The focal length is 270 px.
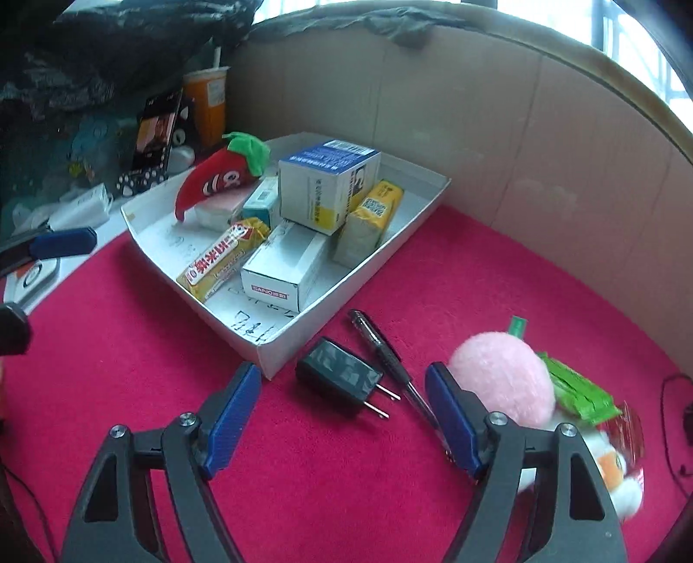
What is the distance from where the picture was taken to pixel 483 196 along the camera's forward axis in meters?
0.29

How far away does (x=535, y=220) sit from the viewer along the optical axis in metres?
0.26

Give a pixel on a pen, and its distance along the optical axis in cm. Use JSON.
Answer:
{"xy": [386, 353], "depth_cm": 15.9}

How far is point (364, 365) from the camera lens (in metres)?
0.14

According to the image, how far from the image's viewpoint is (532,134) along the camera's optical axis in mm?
206

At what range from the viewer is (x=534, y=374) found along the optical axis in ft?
0.33

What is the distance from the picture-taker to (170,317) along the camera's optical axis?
0.562ft

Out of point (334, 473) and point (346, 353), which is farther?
point (346, 353)

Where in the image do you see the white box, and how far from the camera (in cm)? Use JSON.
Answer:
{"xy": [282, 271], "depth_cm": 16.8}

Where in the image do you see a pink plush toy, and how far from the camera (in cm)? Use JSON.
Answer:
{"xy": [503, 379], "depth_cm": 10.6}

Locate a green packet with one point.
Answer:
[581,392]

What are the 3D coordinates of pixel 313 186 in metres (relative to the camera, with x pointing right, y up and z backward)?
(-0.021, 0.074, -0.174)

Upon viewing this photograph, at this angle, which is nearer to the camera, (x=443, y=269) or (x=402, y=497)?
(x=402, y=497)

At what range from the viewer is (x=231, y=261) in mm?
184

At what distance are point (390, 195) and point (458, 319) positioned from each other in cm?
11.3

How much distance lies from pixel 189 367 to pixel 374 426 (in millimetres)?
120

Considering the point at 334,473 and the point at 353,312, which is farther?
the point at 353,312

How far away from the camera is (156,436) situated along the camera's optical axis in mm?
63

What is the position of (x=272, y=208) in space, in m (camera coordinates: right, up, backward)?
(-0.059, 0.072, -0.213)

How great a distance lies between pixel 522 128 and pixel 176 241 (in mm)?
398

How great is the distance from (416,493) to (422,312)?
12.8cm

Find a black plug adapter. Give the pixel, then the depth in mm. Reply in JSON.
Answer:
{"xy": [338, 377], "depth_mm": 135}
